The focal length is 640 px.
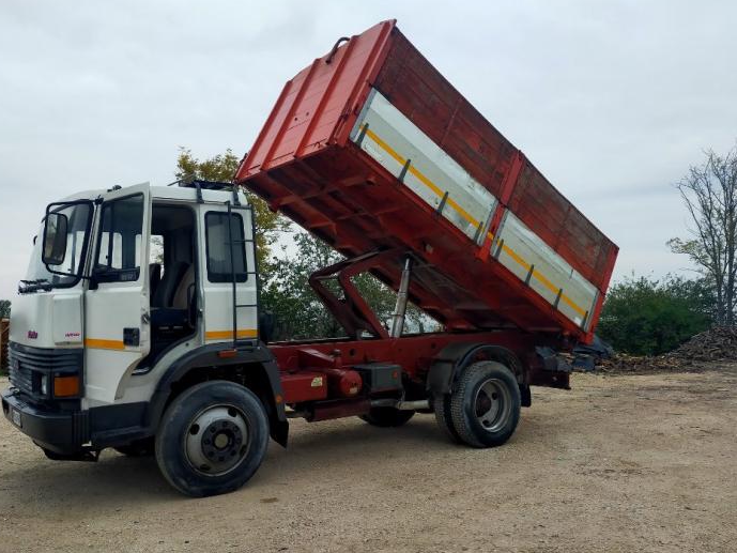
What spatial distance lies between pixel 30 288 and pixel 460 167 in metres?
4.32

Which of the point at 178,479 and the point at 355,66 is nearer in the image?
the point at 178,479

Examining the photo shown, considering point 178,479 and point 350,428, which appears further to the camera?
point 350,428

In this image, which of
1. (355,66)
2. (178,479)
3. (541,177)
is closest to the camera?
(178,479)

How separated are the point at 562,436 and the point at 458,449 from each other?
1.53 metres

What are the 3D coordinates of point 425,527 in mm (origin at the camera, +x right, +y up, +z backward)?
(420, -1864, -4703)

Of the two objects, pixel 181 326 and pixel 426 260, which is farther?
pixel 426 260

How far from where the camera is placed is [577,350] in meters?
8.53

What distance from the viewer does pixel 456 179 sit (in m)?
6.71

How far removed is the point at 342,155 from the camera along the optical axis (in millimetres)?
6120

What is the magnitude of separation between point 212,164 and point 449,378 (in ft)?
48.8

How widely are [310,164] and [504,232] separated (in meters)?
2.24

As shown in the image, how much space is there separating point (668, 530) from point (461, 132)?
4.18 metres

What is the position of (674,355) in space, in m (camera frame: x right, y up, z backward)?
(9.02, -2.34, -18.91)

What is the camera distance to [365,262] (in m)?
7.53

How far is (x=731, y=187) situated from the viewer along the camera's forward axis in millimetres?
24789

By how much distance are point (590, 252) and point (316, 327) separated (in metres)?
9.12

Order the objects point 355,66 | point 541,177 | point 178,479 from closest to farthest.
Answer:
point 178,479
point 355,66
point 541,177

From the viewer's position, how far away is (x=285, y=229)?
19662 mm

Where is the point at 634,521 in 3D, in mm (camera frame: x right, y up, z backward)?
(2004, -1843, -4789)

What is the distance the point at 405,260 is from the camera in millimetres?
7574

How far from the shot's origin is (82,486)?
237 inches

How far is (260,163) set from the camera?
716 centimetres
